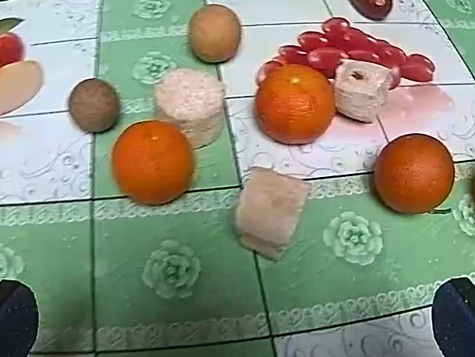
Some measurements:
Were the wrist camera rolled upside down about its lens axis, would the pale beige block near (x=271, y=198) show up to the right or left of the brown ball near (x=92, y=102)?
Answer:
left
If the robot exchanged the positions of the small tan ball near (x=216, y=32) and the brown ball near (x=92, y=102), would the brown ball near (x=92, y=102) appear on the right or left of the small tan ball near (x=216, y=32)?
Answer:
right
